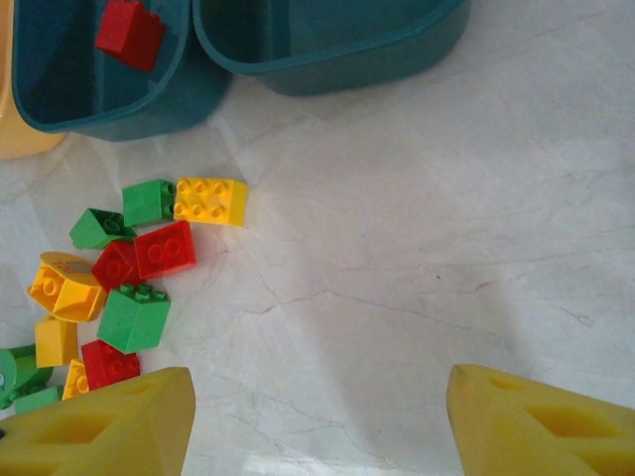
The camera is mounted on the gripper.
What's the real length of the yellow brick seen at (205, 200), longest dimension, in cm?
about 5.0 centimeters
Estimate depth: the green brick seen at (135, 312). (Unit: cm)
about 27.4 centimeters
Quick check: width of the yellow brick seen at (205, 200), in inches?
about 1.2 inches
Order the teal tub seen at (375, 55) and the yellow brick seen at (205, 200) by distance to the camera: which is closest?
the teal tub
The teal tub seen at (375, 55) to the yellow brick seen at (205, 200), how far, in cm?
about 14.6 centimeters
